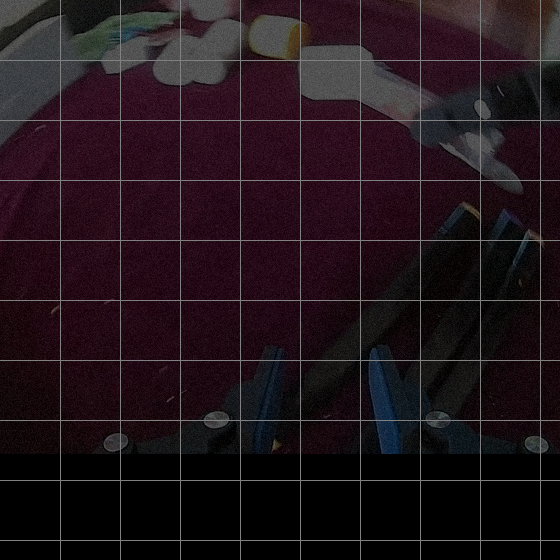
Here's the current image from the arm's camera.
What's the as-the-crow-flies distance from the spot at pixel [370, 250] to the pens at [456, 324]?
Straight line: 5.4 centimetres.

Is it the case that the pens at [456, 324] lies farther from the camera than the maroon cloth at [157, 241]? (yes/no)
no

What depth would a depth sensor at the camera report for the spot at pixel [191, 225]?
Depth: 18.0 centimetres.

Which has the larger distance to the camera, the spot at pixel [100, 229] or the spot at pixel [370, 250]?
It's the spot at pixel [100, 229].

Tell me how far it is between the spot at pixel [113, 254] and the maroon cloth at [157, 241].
Roughly 3.0 centimetres.

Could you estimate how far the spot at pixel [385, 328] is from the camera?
About 12.5 centimetres.

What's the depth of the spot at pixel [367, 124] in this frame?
20.9 centimetres or so.

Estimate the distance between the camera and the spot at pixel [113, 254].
Depth: 17.8 centimetres.

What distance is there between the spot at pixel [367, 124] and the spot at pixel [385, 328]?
approx 13.8 centimetres

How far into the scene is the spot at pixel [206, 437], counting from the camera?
Estimated at 6.6 centimetres.

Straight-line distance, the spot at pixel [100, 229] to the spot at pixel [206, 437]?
It comes to 16.6 centimetres.

